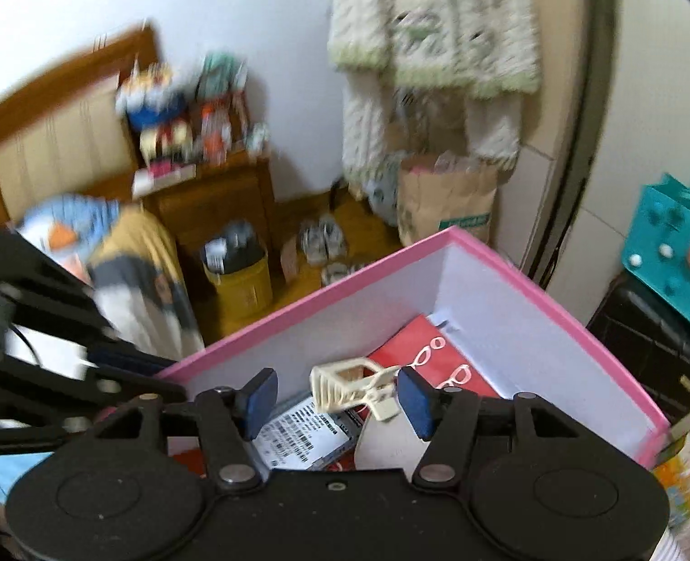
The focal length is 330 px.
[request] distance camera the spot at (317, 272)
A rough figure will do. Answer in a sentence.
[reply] From where the picture was taken, the spot at (317, 272) is about 1.4 m away.
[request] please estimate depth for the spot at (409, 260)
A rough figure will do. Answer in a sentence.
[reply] The depth of the spot at (409, 260) is 0.2 m.
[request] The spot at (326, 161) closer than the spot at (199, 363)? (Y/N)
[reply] N
